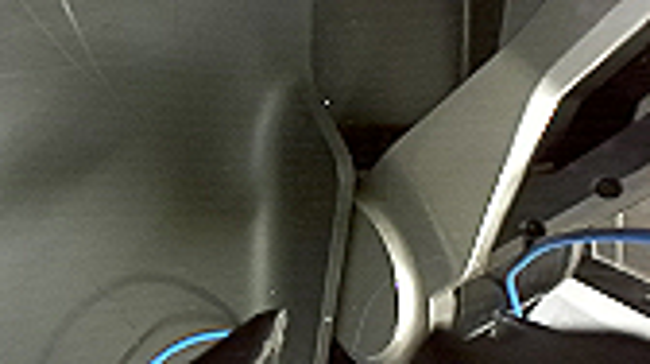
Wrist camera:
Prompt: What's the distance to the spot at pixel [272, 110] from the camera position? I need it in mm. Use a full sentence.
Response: Seen from the camera, the spot at pixel [272, 110] lies at a depth of 196 mm.

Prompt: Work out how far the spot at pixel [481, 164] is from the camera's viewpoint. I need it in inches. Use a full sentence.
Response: In this image, the depth of the spot at pixel [481, 164] is roughly 6.0 in.

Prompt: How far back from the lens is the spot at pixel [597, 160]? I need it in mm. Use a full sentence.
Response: Seen from the camera, the spot at pixel [597, 160] lies at a depth of 134 mm.

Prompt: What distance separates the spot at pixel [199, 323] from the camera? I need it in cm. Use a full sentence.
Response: Seen from the camera, the spot at pixel [199, 323] lies at a depth of 20.5 cm.

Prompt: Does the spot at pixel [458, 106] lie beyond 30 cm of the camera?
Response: No.

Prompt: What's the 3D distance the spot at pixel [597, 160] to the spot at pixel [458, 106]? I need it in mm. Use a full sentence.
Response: The 3D distance between the spot at pixel [597, 160] and the spot at pixel [458, 106] comes to 58 mm.

